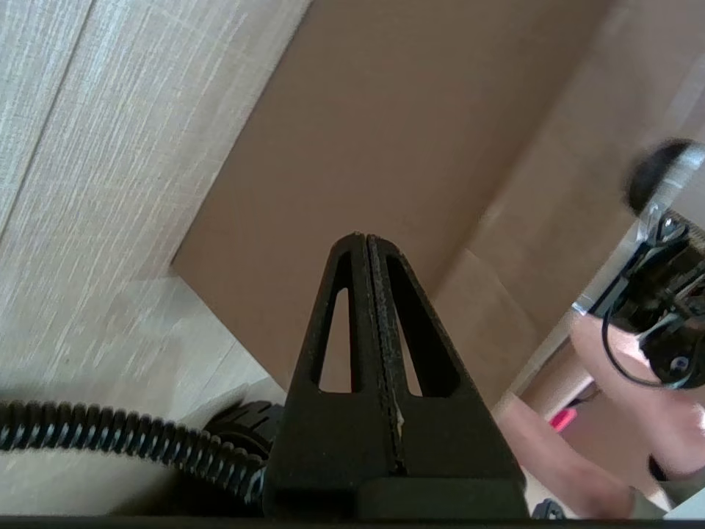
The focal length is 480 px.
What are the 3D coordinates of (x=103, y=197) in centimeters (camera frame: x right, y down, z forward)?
(-10.7, -2.9, 19.8)

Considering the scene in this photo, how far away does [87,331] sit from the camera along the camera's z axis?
237 millimetres

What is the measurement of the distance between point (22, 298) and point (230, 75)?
13.4 cm

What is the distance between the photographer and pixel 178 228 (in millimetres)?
241

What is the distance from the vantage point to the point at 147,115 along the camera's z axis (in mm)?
189

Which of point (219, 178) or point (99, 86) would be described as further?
point (219, 178)

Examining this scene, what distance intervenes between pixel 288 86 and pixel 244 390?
0.314m

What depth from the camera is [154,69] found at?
17.8 centimetres

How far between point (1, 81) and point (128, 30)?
0.044 metres

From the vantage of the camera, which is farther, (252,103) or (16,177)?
(252,103)

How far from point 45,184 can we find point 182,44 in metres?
0.075

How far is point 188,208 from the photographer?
0.238 meters

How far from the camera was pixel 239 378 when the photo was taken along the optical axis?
422 millimetres

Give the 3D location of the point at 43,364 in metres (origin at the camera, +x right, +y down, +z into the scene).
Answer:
(-0.155, 0.050, 0.228)

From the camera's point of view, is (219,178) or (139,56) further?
(219,178)

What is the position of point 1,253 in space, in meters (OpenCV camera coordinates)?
(-0.138, -0.004, 0.177)

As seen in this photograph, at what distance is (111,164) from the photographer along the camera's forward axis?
0.629ft

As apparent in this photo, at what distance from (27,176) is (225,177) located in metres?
0.088

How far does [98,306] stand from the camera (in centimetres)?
23.2

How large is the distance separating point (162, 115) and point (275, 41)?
6.1 centimetres

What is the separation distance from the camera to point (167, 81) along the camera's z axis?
0.612 ft

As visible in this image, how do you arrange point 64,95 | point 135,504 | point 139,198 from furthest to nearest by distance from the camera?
point 135,504
point 139,198
point 64,95

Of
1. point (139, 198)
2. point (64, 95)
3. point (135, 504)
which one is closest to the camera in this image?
point (64, 95)
